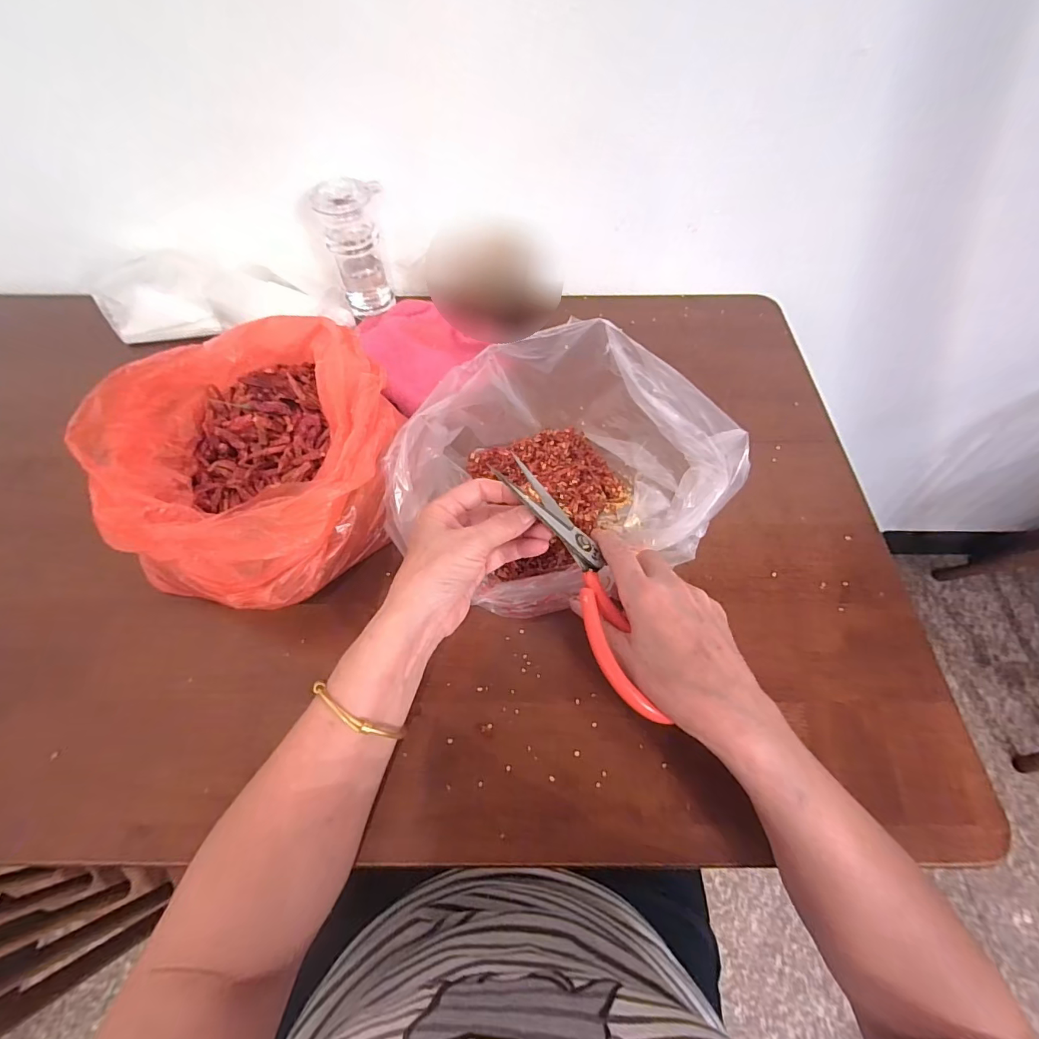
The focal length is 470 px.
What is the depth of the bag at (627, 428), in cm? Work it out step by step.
Edges: (446, 377), (694, 559)
Real span ~ 25.3 cm
Apparent span = sqrt((694 - 446)**2 + (559 - 377)**2) = 308 px
Distance from the camera = focal length * real span / apparent span = 470 * 25.3 / 308 = 38.6 cm
